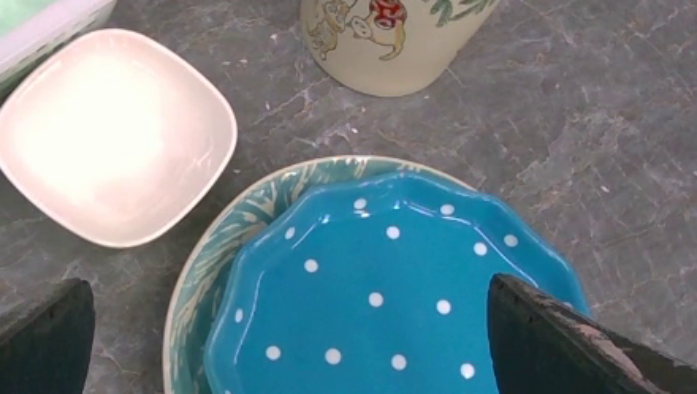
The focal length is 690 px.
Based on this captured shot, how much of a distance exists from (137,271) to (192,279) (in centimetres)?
3.8

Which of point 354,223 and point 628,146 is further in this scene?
point 628,146

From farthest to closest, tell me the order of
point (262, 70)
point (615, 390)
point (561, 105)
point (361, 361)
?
point (561, 105) → point (262, 70) → point (361, 361) → point (615, 390)

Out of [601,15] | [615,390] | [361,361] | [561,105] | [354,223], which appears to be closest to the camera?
[615,390]

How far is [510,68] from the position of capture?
0.46 metres

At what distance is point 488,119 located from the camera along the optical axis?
0.44 meters

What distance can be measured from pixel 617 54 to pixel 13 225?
401mm

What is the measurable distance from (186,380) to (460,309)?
0.14 meters

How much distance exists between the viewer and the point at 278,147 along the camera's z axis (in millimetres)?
393

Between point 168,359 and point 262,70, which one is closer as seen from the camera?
point 168,359

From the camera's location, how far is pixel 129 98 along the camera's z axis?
0.35 metres

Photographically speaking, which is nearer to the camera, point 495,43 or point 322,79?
point 322,79

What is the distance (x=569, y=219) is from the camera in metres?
0.43

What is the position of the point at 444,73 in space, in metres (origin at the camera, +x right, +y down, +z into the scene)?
(0.060, -0.078, 0.442)

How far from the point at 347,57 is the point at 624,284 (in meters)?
0.21

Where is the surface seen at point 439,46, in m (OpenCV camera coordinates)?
(0.048, -0.081, 0.376)

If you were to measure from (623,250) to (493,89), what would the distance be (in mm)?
128

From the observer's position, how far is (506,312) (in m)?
0.14

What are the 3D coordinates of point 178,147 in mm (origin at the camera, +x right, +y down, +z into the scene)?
(-89, -26, 352)

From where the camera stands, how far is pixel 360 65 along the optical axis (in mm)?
396

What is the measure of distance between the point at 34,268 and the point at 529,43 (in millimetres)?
340

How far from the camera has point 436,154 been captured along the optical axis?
420 mm

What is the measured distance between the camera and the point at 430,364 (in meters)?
0.34
